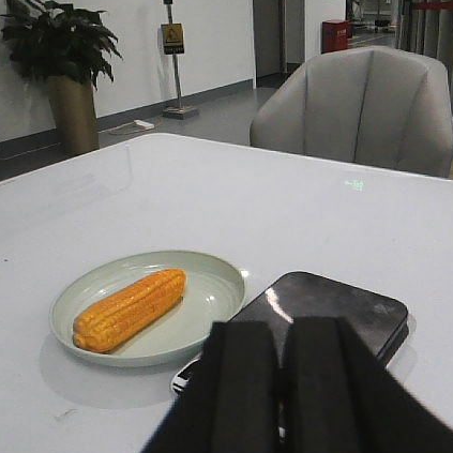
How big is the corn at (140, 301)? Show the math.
Actual size ≈ 13.1 cm
Opposite edges: (75, 344), (185, 273)
Size in the image = sqrt((185 - 75)^2 + (344 - 273)^2) = 131 px
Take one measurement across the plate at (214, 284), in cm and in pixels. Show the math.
Actual size ≈ 19.0 cm
Opposite edges: (52, 328), (244, 290)
Size in the image = sqrt((244 - 52)^2 + (328 - 290)^2) = 196 px
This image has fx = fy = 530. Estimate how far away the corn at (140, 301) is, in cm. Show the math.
Distance = focal length * actual size / size in the image = 530 * 13.1 / 131 = 53.0 cm
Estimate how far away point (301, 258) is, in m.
0.66
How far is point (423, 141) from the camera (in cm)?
111.5
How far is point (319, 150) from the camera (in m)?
1.31
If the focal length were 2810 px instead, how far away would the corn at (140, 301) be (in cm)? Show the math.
Distance = focal length * actual size / size in the image = 2810 * 13.1 / 131 = 281.0 cm
